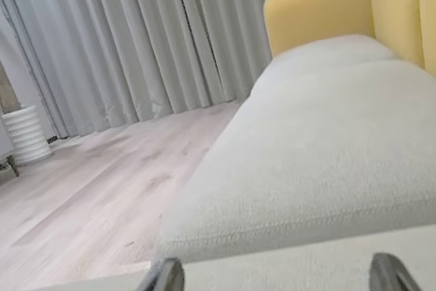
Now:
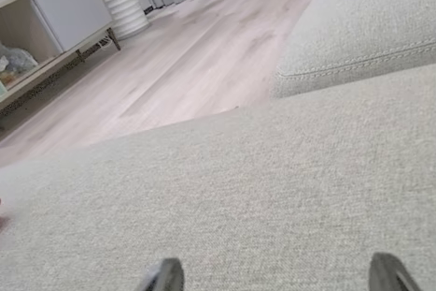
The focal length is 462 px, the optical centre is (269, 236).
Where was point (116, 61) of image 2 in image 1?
[13, 187]
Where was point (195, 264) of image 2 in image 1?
out of view
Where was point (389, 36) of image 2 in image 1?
[246, 218]
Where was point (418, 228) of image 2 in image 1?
out of view
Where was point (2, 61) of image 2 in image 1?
out of view
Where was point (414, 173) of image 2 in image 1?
out of view
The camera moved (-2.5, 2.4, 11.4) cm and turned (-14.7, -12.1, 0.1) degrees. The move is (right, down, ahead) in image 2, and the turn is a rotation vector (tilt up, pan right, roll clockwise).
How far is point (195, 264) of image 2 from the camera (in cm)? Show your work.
In image 1: out of view, so can't triangulate
Estimated depth ≈ 19.7 cm
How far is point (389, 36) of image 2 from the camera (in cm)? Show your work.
In image 1: (246, 218)
Lens distortion: small
With the camera's turn undone = (246, 218) rotated by (14.7, 12.1, -0.1) degrees = (346, 94)
Parallax in y = 94 − 36 = 58 px
Pixels from centre = 94 − 236 = -142 px
Depth = (focal length × move down − pixels from centre × move ahead) / parallax = (462 × 2.4 − (-142) × 11.4) / 58 = (1108.8 − (-1618.8)) / 58 = 2727.6 / 58 = 47.0 cm
